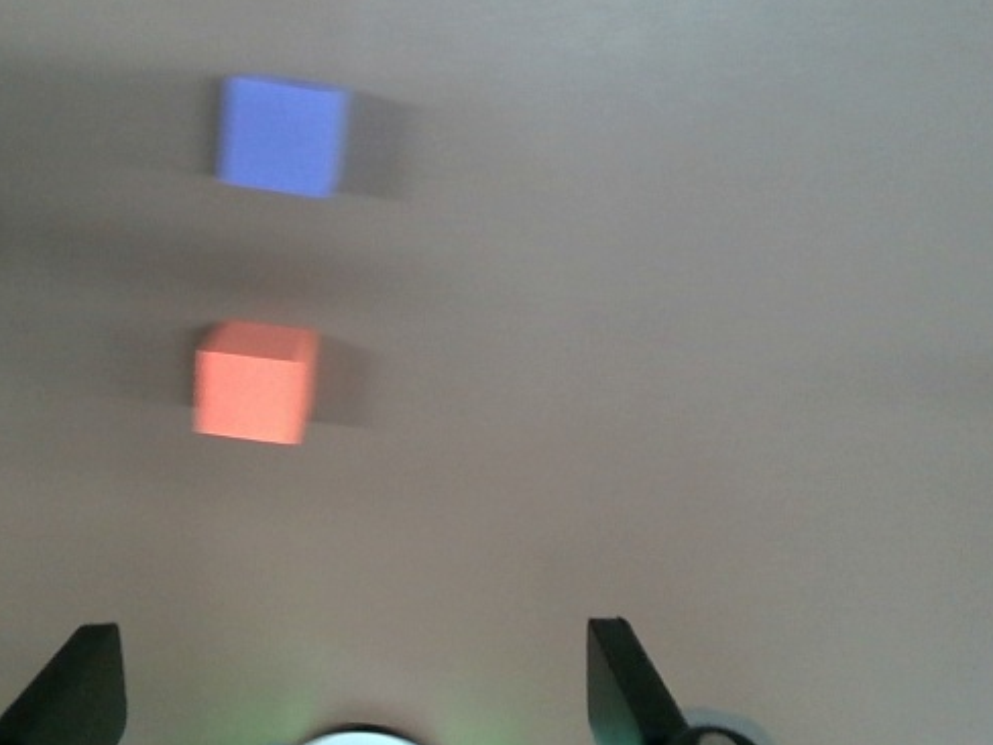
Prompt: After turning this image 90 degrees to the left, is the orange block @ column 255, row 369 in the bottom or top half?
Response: bottom

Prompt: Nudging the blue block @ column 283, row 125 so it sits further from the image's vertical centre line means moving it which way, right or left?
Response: left

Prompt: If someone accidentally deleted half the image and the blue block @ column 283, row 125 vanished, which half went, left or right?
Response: left

